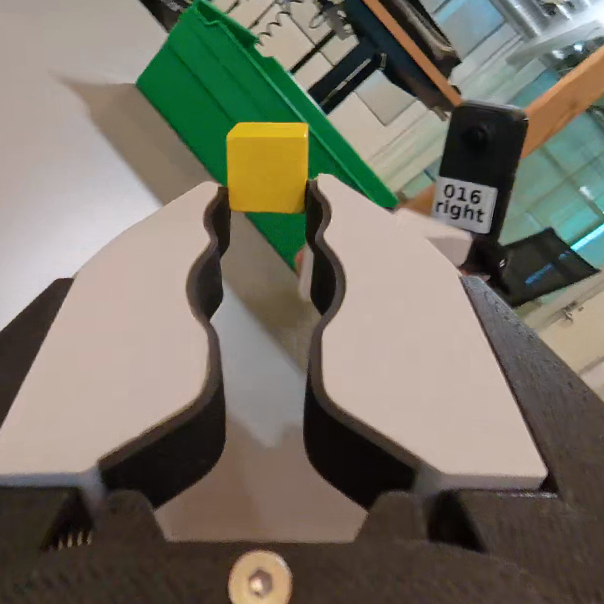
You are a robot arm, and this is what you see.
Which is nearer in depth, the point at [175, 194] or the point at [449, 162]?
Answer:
the point at [449, 162]
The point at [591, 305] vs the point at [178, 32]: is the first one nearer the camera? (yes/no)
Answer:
no
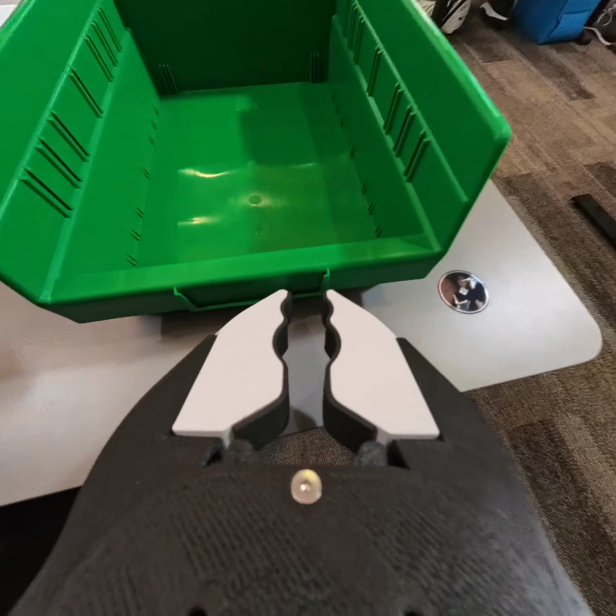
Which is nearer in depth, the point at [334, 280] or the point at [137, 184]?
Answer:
the point at [334, 280]
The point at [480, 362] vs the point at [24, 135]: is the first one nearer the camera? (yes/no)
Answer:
no
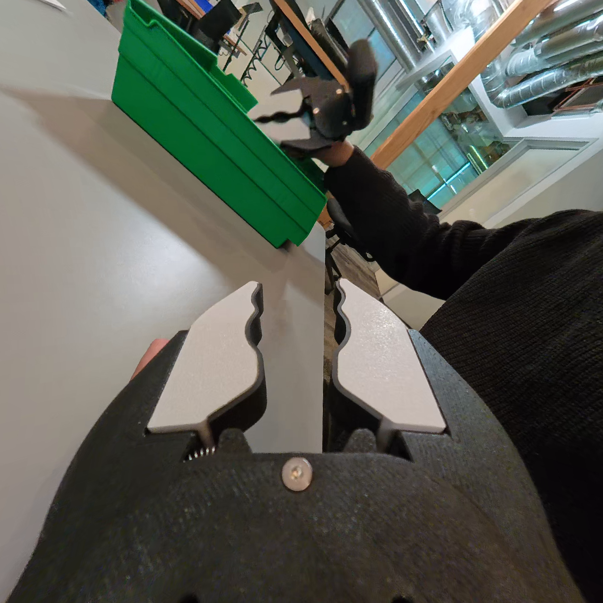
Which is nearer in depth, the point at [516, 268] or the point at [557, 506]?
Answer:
the point at [557, 506]
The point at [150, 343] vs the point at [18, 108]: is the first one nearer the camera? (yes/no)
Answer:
yes
